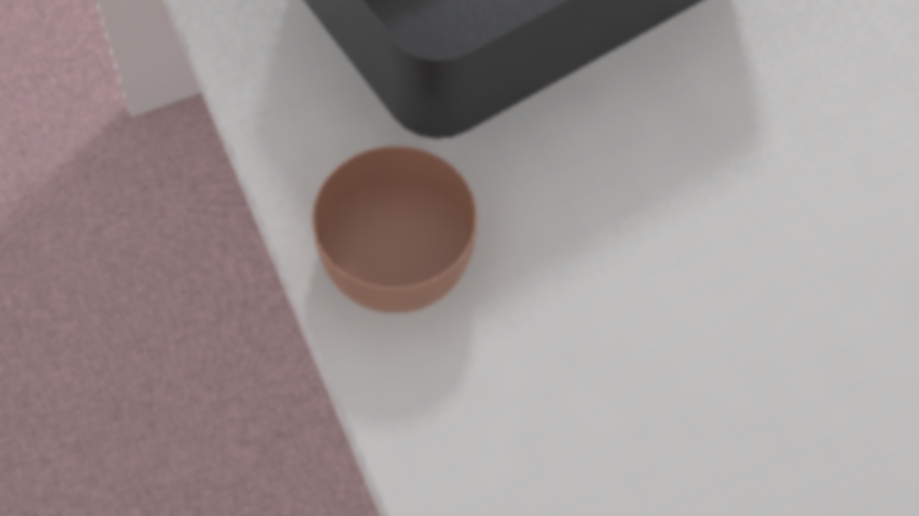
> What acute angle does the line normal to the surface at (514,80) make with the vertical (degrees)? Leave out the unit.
90
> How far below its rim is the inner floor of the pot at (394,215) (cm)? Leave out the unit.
4
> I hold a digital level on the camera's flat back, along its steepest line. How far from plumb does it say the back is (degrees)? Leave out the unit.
62
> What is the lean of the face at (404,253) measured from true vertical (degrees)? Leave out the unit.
90
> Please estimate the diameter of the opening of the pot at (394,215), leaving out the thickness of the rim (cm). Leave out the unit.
10
